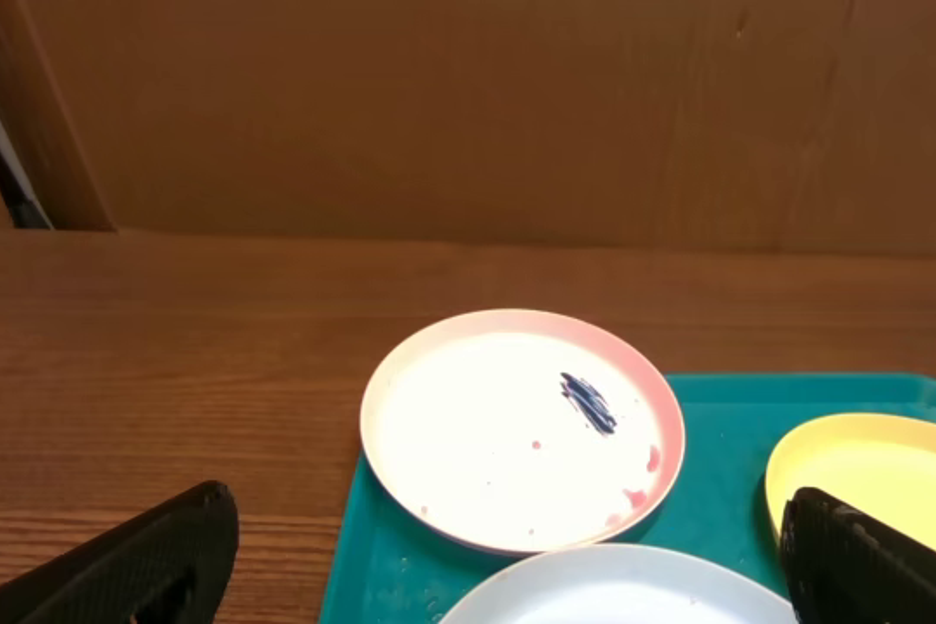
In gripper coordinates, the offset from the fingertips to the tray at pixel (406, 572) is 4.9 cm left, 15.5 cm down and 11.3 cm forward.
